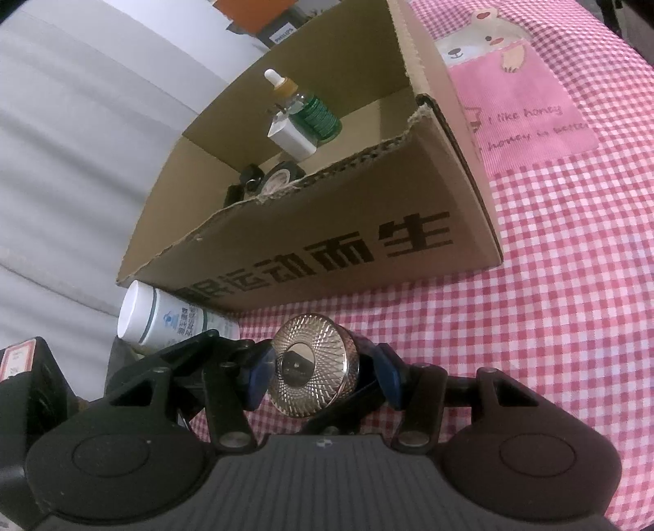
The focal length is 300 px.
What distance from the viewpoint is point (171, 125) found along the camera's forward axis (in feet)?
3.674

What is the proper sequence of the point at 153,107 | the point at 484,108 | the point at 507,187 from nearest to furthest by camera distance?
the point at 507,187
the point at 484,108
the point at 153,107

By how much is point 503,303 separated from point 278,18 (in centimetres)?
111.3

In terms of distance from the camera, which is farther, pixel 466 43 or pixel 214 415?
pixel 466 43

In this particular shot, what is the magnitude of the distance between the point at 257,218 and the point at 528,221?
0.142m

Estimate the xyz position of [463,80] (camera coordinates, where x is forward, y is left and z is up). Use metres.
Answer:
(0.208, -0.121, 0.174)

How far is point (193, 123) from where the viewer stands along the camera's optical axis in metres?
0.313

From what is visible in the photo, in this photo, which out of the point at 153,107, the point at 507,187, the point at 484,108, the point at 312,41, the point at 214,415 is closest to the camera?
the point at 214,415

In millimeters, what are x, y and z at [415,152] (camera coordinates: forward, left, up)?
(80, -26, 36)

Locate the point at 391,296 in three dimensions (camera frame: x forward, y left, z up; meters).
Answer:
(0.183, -0.040, -0.011)

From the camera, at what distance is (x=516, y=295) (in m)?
0.134

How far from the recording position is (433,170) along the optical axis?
0.086 metres

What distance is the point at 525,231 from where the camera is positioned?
14.1 centimetres

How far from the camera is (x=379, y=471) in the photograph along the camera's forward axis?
4.9cm

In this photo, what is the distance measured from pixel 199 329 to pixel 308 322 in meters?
0.141

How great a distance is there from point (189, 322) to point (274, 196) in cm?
17.4

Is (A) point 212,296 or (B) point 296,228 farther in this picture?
(A) point 212,296

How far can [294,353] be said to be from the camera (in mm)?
139

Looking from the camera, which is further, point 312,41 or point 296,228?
point 312,41

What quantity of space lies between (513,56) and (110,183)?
4.272ft

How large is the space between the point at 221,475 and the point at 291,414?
8.7cm

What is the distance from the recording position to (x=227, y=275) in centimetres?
18.8

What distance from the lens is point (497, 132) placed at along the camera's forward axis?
0.563 feet
